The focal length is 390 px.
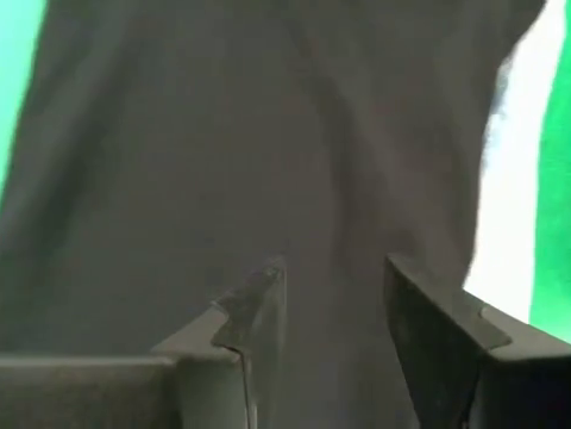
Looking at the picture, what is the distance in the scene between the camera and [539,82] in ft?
0.829

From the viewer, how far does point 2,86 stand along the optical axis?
193 mm

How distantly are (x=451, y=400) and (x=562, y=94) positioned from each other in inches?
10.61

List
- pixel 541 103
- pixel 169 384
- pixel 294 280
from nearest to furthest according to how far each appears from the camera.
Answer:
pixel 169 384, pixel 294 280, pixel 541 103

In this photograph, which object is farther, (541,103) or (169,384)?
(541,103)

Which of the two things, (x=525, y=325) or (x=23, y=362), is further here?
(x=525, y=325)

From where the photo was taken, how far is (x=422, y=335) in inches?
3.34

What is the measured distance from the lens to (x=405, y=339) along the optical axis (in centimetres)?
9.5

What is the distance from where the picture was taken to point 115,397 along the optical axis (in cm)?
3.7

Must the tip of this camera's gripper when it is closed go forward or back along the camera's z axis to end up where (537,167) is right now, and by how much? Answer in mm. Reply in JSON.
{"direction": "forward", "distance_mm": 147}

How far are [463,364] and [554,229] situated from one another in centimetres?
24.9

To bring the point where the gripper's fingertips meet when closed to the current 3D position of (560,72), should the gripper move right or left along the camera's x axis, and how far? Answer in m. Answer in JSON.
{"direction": "right", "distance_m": 0.174}

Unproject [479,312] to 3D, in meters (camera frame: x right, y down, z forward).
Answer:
(0.036, 0.018, 0.069)

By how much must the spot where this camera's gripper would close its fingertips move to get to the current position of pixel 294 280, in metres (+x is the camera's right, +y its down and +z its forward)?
(-0.010, 0.011, 0.067)

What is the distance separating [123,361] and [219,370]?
14 millimetres

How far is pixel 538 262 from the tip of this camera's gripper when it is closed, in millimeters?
222

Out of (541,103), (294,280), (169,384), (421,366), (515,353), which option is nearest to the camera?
(169,384)

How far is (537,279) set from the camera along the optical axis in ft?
0.856

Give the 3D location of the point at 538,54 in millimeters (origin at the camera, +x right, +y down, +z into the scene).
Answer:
(169, -107, 251)

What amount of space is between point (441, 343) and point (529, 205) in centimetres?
22.8

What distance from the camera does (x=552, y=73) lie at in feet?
0.836

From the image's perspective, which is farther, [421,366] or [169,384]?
[421,366]

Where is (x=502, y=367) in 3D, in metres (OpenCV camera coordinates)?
(0.033, 0.023, 0.057)

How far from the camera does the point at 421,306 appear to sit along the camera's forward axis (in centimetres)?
8.4

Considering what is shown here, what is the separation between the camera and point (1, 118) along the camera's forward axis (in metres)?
0.193

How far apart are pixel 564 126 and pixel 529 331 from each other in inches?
10.25

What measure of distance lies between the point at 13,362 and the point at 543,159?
0.992 feet
